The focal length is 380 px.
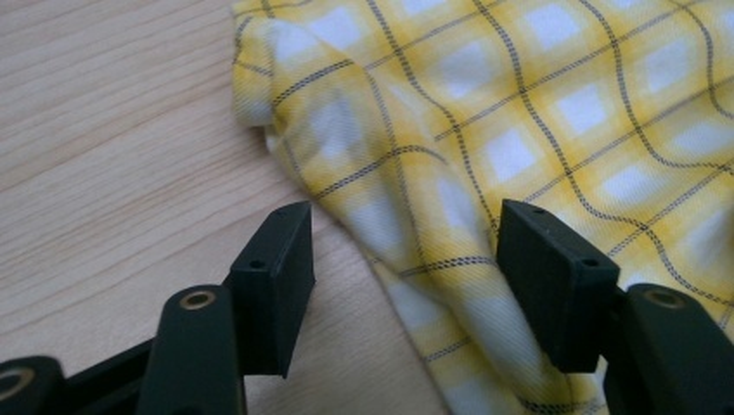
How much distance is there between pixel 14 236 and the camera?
4.36 inches

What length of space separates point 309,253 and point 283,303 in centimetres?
2.2

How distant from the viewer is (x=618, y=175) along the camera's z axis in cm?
12.1

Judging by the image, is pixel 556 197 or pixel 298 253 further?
pixel 556 197

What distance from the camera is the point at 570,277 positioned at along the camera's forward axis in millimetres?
65

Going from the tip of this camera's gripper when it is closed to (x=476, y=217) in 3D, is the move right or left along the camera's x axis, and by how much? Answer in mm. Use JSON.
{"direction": "right", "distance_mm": 17}

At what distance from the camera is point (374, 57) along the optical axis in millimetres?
118

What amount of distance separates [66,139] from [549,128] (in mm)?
159

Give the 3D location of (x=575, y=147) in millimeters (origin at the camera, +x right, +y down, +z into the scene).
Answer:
(68, -20, 122)

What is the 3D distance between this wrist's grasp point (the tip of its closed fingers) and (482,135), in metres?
0.040

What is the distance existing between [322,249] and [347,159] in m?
0.028

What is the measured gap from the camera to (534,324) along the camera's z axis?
0.078 meters

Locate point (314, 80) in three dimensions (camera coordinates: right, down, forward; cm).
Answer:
(-1.6, -3.7, 10.9)

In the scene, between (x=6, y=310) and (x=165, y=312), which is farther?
(x=6, y=310)

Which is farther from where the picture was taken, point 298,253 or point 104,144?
point 104,144

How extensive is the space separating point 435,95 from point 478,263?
6.3cm

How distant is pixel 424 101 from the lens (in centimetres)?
11.8

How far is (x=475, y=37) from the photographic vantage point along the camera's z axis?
0.124 meters

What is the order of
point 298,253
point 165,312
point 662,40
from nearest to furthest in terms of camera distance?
point 165,312
point 298,253
point 662,40

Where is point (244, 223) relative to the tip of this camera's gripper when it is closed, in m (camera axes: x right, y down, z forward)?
(-0.047, -0.003, 0.000)

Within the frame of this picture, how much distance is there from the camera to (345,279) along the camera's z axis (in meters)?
0.109

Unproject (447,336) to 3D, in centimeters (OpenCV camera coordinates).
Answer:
(2.2, 3.5, 10.1)

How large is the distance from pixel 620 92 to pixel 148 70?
0.167 metres

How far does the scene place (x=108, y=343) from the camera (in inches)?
3.96

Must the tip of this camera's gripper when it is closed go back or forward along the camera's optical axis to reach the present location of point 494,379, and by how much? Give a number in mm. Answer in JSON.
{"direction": "back", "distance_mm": 28}

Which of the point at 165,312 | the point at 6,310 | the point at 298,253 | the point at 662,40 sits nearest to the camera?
the point at 165,312

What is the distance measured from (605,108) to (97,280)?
16.9 cm
